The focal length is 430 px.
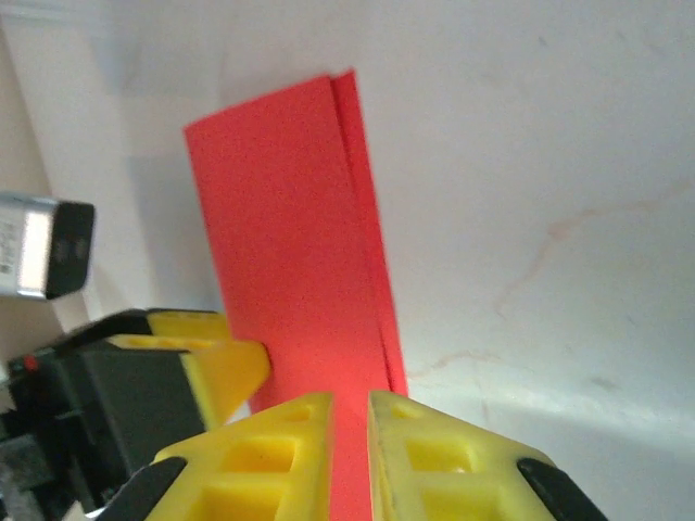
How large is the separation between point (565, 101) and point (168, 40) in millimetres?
220

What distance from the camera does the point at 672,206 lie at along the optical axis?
0.087 m

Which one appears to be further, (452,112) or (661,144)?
(452,112)

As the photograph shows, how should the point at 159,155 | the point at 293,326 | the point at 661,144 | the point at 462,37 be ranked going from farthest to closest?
the point at 159,155 → the point at 293,326 → the point at 462,37 → the point at 661,144

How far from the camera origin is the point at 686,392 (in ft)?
0.304

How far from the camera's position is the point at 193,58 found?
0.718 ft

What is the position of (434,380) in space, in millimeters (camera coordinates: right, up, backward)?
(31, -41, -147)

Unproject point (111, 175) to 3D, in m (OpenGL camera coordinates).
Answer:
(-0.209, 0.076, -0.379)

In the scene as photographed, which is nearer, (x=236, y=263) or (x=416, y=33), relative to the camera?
(x=416, y=33)

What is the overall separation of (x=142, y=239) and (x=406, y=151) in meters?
0.289

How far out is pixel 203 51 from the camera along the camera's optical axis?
210 mm

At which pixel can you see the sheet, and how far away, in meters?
[288,239], 0.184 meters

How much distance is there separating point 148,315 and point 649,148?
222mm

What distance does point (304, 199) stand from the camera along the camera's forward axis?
0.173 metres

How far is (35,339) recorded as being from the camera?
0.187 m

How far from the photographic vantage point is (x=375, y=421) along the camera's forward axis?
0.078 m

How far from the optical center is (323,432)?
0.241ft

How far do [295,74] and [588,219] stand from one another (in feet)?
0.384
